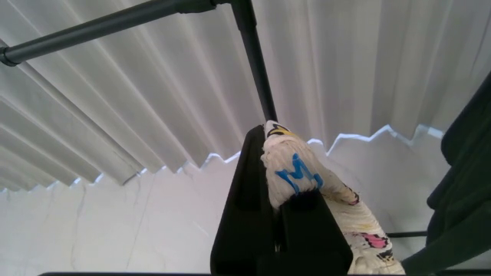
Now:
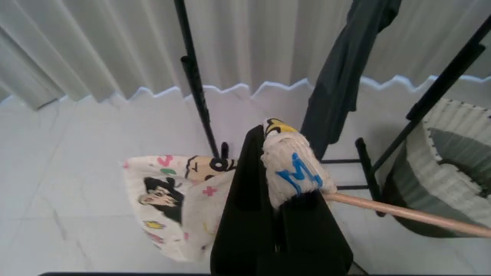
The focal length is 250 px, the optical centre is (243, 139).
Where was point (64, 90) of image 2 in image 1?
[142, 164]
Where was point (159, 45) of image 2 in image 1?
[226, 115]
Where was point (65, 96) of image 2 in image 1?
[144, 169]
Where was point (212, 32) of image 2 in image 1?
[280, 96]
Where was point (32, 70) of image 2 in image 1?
[118, 151]
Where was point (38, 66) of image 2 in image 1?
[122, 147]
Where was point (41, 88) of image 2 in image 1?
[124, 165]
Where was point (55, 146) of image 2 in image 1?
[139, 220]
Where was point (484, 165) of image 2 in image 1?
out of view
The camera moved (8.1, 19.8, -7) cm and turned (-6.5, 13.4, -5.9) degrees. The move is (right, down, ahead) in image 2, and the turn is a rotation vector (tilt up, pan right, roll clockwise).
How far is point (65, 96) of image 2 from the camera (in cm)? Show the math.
Same point in image 1: (144, 169)
Lens distortion: small
Without the rotation = (144, 169) rotated by (6.5, -13.4, 5.9) degrees = (67, 128)
Disparity in y = 128 − 96 = 32 px
Pixels from centre = 128 − 139 = -11 px
Depth = (focal length × move down − pixels from centre × move ahead) ÷ disparity = (250 × 19.8 − (-11) × (-7)) ÷ 32 = (4950 − 77) ÷ 32 = 4873 ÷ 32 = 152.3 cm
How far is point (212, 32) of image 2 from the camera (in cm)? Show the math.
Same point in image 1: (280, 96)
Lens distortion: small
Without the rotation = (280, 96) rotated by (6.5, -13.4, 5.9) degrees = (227, 68)
Disparity in y = 68 − 32 = 36 px
Pixels from centre = 68 − 139 = -71 px
Depth = (focal length × move down − pixels from centre × move ahead) ÷ disparity = (250 × 19.8 − (-71) × (-7)) ÷ 36 = (4950 − 497) ÷ 36 = 4453 ÷ 36 = 123.7 cm
